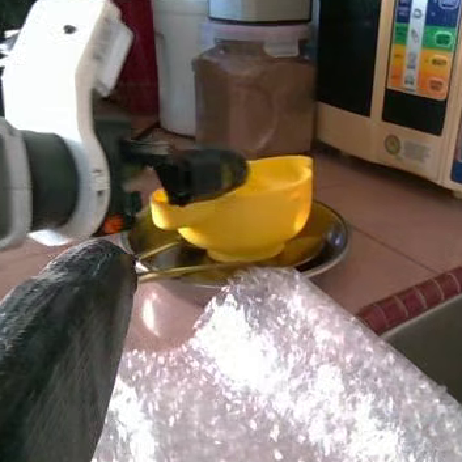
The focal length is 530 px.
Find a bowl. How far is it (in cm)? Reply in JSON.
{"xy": [244, 227], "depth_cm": 35.9}
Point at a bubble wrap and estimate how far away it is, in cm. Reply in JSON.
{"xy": [282, 440], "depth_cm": 21.4}
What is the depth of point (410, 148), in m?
0.518
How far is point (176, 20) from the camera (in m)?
0.636
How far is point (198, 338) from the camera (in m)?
0.270
